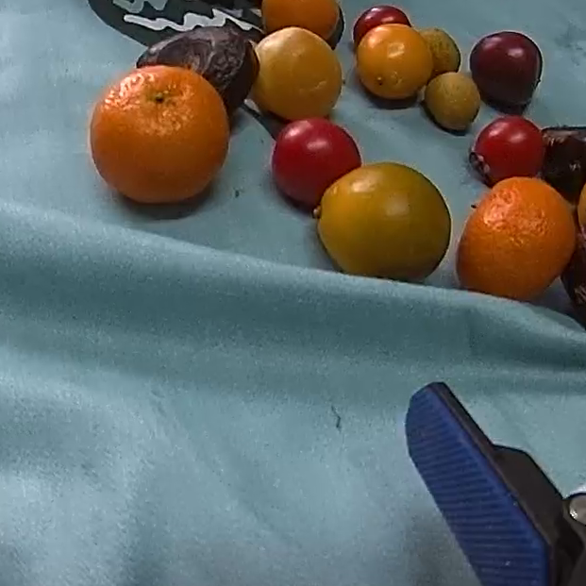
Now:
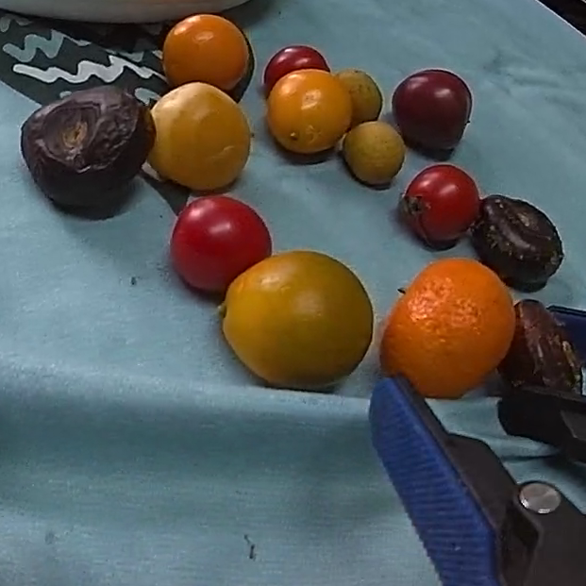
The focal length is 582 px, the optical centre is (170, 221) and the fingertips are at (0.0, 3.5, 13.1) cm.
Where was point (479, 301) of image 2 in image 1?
[544, 206]
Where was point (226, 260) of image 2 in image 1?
[321, 173]
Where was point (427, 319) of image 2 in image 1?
[498, 220]
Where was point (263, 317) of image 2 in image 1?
[354, 215]
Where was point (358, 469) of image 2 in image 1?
[435, 355]
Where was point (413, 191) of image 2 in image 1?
[486, 136]
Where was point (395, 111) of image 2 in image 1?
[472, 68]
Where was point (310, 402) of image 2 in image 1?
[396, 288]
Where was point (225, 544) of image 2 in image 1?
[313, 412]
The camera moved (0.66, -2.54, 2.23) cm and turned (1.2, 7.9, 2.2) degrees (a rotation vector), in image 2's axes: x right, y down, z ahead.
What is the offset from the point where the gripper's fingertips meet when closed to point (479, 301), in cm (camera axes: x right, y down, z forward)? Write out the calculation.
Match in image 1: (544, 206)
Lens distortion: too large to triangulate
Estimated depth ≈ 14.4 cm
Right of the camera ≈ 8.5 cm
Down from the camera ≈ 2.2 cm
Offset = (right, down, depth) - fingertips = (8.5, 2.2, 14.4) - (0.0, 3.5, 13.1) = (8.5, -1.3, 1.3) cm
If I closed now, would that point be between the fingertips? no
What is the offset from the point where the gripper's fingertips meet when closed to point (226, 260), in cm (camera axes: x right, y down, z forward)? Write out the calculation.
Match in image 1: (321, 173)
Lens distortion: small
Corrected for the turn = (321, 173) rotated by (-1.2, -7.9, -2.2) degrees = (236, 182)
Shift in y = 182 - 260 = -78 px
Pixels from centre = 182 - 221 = -39 px
Depth = (focal length × move down - pixels from centre × move ahead) / shift = (582 × (-2.54) - (-39) × 2.23) / (-78) = (-1478.28 - (-86.97)) / (-78) = -1391.31 / (-78) = 17.8 cm
Right of the camera = (x - centre x) × depth / focal length = (226 - 170) × 17.8 / 582 = 1.7 cm
Down from the camera = (y - centre y) × depth / focal length = (260 - 221) × 17.8 / 582 = 1.2 cm
Offset = (right, down, depth) - fingertips = (1.7, 1.2, 17.8) - (0.0, 3.5, 13.1) = (1.7, -2.3, 4.7) cm
If I closed now, would that point be between the fingertips? no
